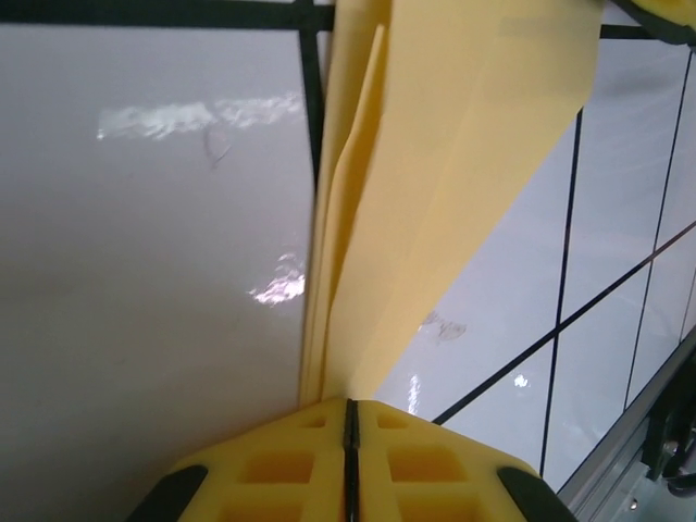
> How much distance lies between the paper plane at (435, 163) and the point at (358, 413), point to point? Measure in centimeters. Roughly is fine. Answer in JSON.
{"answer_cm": 5}
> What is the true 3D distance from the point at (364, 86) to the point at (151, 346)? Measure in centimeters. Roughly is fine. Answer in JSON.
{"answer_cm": 6}
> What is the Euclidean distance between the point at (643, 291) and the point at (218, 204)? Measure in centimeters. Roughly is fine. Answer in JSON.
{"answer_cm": 24}
